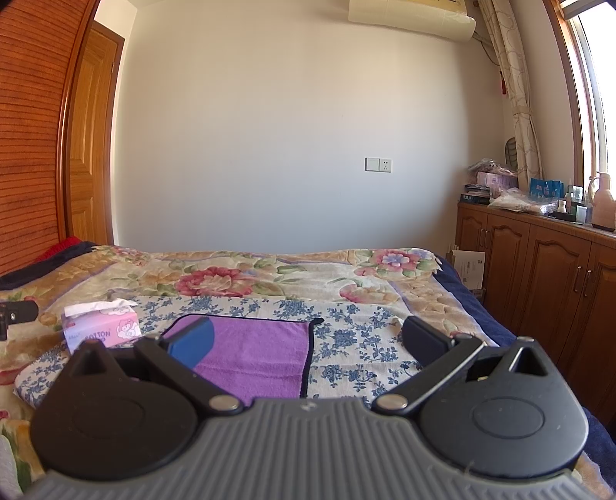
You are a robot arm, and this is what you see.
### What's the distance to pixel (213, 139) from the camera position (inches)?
67.6 in

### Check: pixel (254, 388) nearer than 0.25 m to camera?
No

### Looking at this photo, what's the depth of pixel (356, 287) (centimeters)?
82.8 cm

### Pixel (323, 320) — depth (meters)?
0.589 m

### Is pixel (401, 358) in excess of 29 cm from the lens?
Yes

